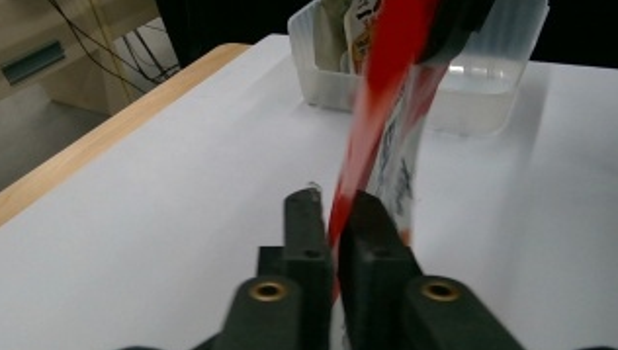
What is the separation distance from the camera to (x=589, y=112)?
1.396ft

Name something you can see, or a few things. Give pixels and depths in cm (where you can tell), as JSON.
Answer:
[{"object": "tray", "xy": [484, 102], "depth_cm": 38.7}, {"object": "pouch", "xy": [396, 53]}]

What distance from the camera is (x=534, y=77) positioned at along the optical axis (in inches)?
19.08

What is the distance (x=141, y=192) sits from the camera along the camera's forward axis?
393 millimetres

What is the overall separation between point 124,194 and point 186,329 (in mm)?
173

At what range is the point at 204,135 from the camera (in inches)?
18.06

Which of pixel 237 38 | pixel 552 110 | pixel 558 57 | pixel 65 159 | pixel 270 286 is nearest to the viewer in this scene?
pixel 270 286

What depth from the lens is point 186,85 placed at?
1.989ft

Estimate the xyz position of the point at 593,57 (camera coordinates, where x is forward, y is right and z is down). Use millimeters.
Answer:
(853, 544, -224)

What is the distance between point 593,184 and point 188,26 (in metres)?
1.361

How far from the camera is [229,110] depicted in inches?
19.52

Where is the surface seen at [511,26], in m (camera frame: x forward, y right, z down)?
(0.475, 0.216, -0.159)

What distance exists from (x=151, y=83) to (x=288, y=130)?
1.517 metres

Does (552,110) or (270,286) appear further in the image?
(552,110)

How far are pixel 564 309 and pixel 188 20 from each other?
55.74 inches

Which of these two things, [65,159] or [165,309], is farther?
[65,159]

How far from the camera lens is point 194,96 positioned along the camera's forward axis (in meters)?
0.533

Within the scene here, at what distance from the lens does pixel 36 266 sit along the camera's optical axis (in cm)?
33.1
